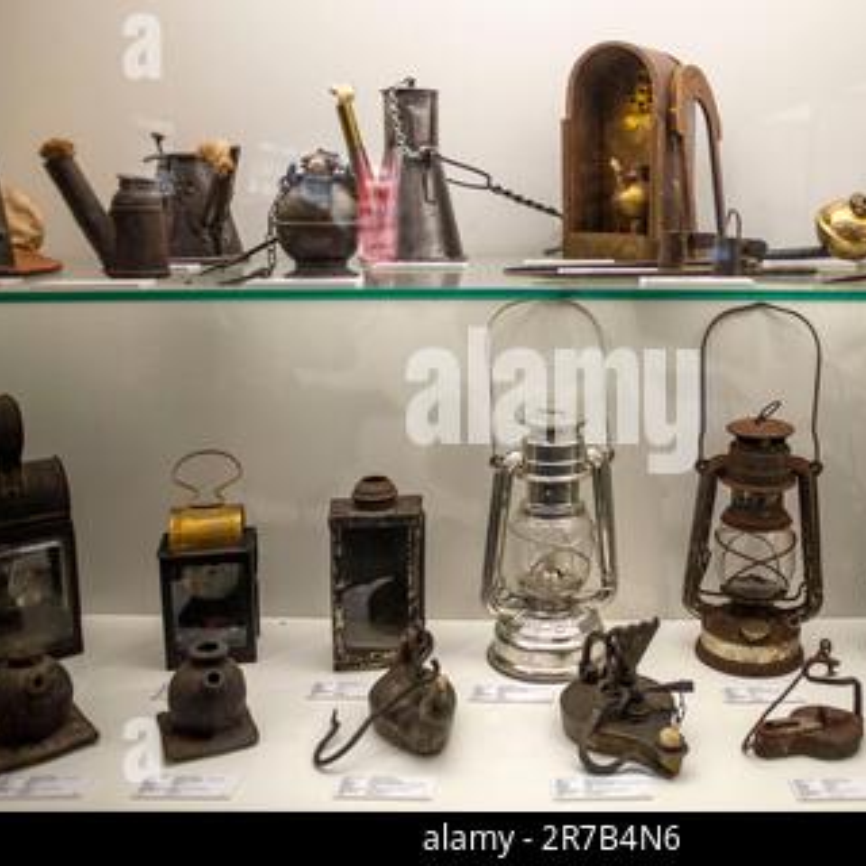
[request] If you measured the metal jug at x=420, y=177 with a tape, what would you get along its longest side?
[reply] about 17 centimeters
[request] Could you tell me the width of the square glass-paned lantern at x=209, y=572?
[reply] about 9 centimeters
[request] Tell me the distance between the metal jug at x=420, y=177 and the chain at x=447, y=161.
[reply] about 8 centimeters
